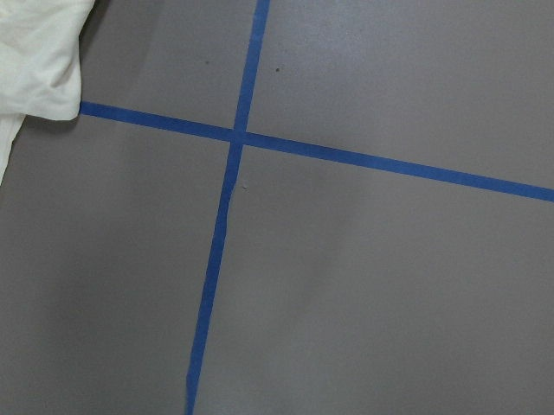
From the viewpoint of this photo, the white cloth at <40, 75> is 11 inches away.
